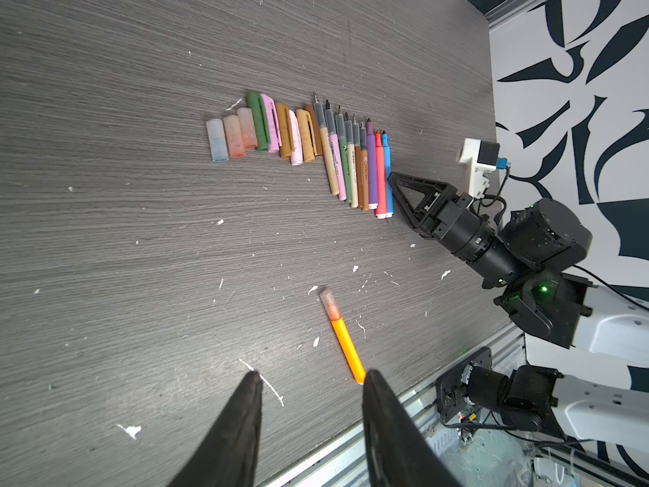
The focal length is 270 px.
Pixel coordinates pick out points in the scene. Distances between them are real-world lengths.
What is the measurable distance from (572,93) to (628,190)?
22.8cm

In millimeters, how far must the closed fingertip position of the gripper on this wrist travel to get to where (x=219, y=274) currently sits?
200

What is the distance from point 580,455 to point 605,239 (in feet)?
1.582

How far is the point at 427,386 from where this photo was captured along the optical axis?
48.6cm

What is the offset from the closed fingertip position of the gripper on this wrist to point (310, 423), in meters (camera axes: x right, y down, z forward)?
(-0.012, 0.154, 0.239)

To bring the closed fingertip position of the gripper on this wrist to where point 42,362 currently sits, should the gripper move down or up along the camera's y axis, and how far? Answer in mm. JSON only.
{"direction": "down", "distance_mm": 33}

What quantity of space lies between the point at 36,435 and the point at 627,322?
53.9cm

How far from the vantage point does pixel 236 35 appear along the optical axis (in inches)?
11.03

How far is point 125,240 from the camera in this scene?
0.220 m

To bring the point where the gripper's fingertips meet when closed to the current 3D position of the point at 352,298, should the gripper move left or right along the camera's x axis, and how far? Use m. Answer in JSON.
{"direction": "right", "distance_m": 0.044}

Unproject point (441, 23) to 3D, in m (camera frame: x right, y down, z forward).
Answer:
(0.233, -0.415, 0.545)

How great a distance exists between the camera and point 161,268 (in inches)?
9.32

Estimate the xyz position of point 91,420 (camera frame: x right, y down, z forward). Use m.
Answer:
(-0.182, 0.128, 0.207)

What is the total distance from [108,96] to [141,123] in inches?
1.13

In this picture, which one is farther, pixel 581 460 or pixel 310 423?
pixel 581 460

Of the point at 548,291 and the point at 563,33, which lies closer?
the point at 548,291

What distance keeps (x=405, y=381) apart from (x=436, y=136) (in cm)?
40.9

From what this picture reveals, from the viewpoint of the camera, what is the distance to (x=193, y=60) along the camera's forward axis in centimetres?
25.3

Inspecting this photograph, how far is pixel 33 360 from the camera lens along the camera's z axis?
7.38 inches

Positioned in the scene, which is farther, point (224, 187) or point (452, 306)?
point (452, 306)

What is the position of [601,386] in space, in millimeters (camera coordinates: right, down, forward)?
(385, 186, 408)

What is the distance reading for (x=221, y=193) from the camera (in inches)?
10.63

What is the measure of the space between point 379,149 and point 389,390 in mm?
365

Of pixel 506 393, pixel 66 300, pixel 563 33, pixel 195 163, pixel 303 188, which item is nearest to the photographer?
pixel 66 300

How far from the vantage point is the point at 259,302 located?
0.295 meters

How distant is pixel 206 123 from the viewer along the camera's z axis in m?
0.255

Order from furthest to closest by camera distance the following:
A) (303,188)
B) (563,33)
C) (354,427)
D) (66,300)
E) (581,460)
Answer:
(581,460) > (563,33) > (354,427) > (303,188) > (66,300)
